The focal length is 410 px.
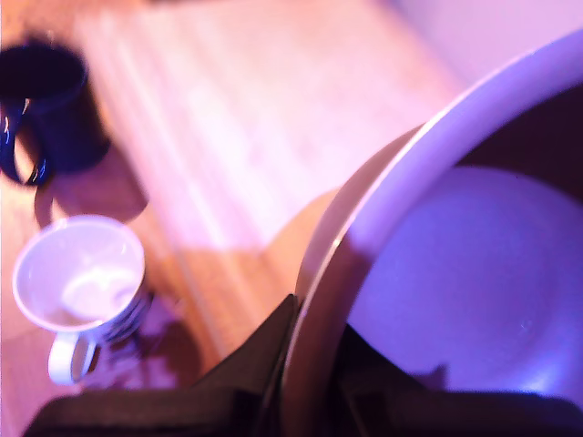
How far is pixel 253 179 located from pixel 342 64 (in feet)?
0.523

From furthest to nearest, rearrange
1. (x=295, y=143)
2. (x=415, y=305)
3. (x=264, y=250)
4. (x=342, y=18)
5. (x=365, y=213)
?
(x=342, y=18) → (x=295, y=143) → (x=264, y=250) → (x=415, y=305) → (x=365, y=213)

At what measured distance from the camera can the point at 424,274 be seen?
15.0cm

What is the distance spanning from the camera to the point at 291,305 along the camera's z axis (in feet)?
0.395

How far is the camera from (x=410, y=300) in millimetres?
151

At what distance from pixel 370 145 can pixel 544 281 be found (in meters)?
0.198

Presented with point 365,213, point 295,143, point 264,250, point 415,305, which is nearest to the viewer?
point 365,213

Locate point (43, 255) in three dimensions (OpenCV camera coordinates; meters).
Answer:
(-0.186, 0.027, 0.306)

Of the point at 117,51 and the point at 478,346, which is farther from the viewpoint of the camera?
the point at 117,51

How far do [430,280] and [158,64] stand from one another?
0.281 metres

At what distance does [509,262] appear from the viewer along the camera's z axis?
156 mm

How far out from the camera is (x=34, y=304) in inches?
11.74

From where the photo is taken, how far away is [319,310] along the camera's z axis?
82 millimetres

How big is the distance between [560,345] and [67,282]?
0.350 metres

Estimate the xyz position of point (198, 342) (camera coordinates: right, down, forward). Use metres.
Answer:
(-0.087, 0.110, 0.365)

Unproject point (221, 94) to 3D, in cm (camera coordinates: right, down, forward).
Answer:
(-6.0, -9.9, 33.0)

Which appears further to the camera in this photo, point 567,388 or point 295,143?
point 295,143

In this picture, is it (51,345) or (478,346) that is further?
(51,345)

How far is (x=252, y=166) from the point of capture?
30.1cm

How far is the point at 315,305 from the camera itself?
0.081m

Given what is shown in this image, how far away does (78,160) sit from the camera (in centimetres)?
40.8

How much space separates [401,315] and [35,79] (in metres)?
0.398

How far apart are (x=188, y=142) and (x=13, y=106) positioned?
16.0 cm
